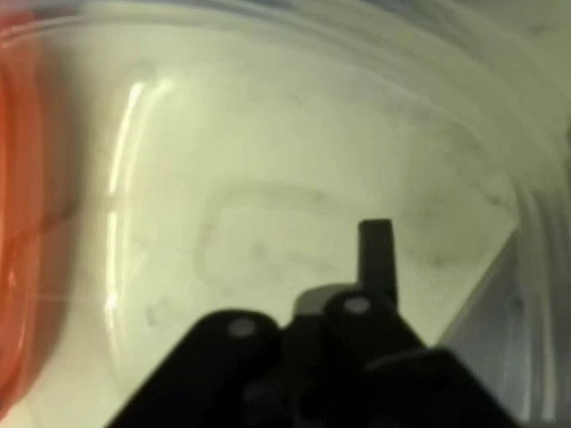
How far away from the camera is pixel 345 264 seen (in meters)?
0.195

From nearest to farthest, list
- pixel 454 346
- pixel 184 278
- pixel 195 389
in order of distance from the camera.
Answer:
pixel 195 389, pixel 454 346, pixel 184 278

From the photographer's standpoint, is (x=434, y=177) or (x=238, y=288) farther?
(x=238, y=288)

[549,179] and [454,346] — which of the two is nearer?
[549,179]

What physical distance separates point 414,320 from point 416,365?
0.300ft

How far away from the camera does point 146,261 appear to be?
22.7 cm

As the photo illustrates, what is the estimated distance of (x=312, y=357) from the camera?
119 mm

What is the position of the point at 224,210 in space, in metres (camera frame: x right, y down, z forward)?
(-0.016, -0.001, 0.209)

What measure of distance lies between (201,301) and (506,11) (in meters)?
0.119

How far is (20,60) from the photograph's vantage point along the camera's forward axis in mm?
203

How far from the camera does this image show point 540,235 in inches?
6.20

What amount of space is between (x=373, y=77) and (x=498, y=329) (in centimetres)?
6.9

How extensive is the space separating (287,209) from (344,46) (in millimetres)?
49

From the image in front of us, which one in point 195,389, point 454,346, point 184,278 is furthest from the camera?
point 184,278

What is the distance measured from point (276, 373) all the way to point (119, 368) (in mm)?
138

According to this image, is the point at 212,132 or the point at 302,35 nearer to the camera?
the point at 302,35

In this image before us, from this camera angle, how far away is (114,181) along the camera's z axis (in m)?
0.222

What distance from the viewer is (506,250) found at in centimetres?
17.1

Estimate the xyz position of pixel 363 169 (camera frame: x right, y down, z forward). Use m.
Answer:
(0.020, -0.011, 0.185)

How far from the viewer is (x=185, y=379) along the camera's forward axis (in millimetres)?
106

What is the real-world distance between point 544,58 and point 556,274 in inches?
1.86

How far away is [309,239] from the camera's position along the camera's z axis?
19.8cm

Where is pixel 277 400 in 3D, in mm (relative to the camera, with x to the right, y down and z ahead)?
(-1, 29, 116)
